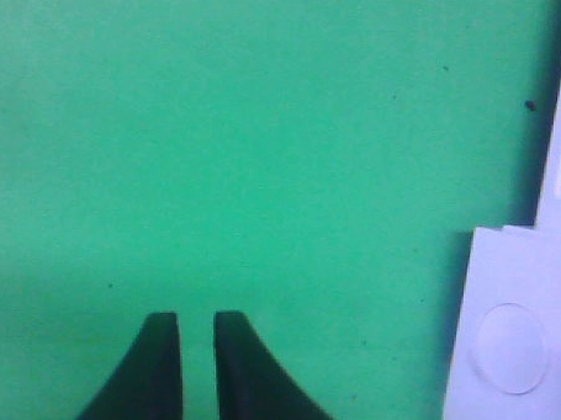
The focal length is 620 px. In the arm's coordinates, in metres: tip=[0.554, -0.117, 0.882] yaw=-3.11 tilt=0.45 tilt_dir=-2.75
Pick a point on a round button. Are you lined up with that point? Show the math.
Round button: pixel (512, 356)
Going straight down, the gripper lands at: (46, 216)
Error right in the image: about 0.153 m
Error up in the image: about -0.050 m
Image right, in the arm's axes = (cos(yaw), sin(yaw)) = (cos(-3.11), sin(-3.11)) = (-1.000, -0.032)
Image up, in the arm's axes = (-sin(yaw), cos(yaw)) = (0.032, -1.000)
Move = error right * image right + error up * image up = 0.153 * (-1.000, -0.032) + (-0.050) * (0.032, -1.000) = (-0.155, 0.045) m
New position = tip + move = (0.554, -0.117) + (-0.155, 0.045) = (0.399, -0.072) m
Length of the move = sqrt((-0.155)^2 + 0.045^2) = 0.161 m
Lined up (within 0.02 m)? 0.161 >= 0.02, so no
